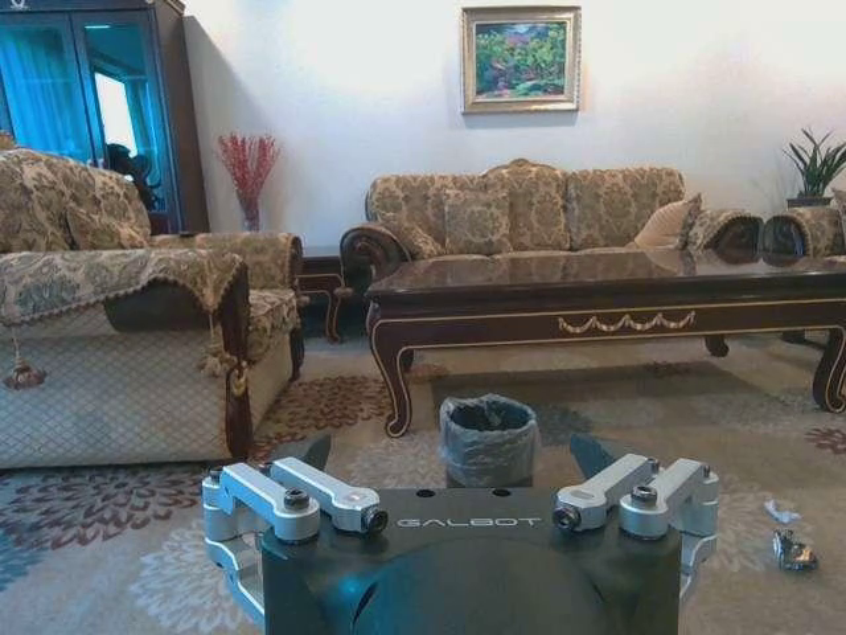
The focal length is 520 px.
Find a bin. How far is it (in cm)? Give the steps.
Location: (487, 441)
Endpoints: (440, 440), (538, 440)
Size in pixels = 538 - 440 = 98 px
True size ≈ 22.7 cm
Distance from the camera = focal length · true size / size in pixels = 520 · 22.7 / 98 = 120.4 cm
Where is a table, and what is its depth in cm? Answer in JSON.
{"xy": [595, 285], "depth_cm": 165.4}
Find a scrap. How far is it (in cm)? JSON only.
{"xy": [793, 548], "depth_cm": 107.5}
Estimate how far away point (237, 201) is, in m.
3.593
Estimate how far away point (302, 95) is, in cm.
346.4
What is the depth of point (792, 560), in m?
1.060
